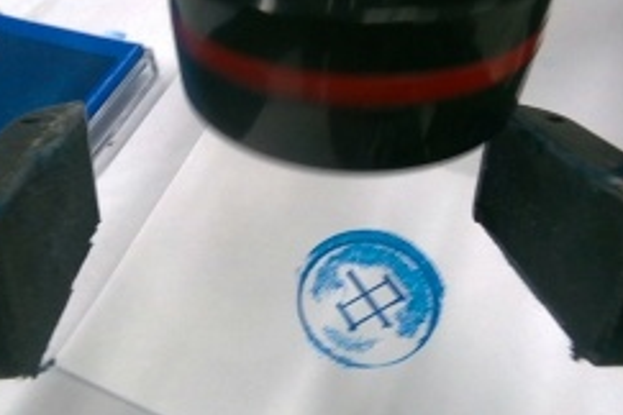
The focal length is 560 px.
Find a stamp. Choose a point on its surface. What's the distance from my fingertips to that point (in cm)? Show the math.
Where the fingertips would meet: pixel (283, 150), depth ~ 10.8 cm
Stamp: pixel (370, 295), depth ~ 16.1 cm
Forward = object depth - fingertip depth = 16.1 - 10.8 = 5.3 cm
Right of the fingertips ~ 2.7 cm
Down from the fingertips ~ 4.0 cm
Total distance = sqrt(forward**2 + right**2 + down**2) = sqrt(5.3**2 + 2.7**2 + 4.0**2) = 7.2 cm
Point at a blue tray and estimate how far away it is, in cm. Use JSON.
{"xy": [19, 65], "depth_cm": 22.4}
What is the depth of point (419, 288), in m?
0.161
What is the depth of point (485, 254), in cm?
16.5
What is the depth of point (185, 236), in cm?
18.1
